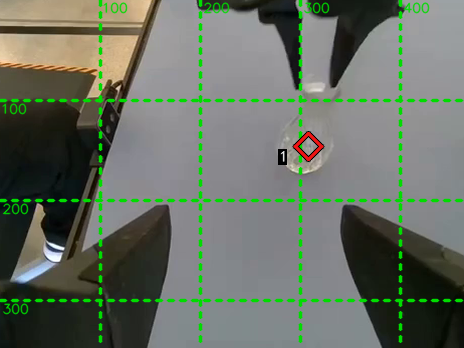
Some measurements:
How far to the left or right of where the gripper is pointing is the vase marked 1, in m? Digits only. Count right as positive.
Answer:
+0.080
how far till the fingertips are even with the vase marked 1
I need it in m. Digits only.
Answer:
0.244
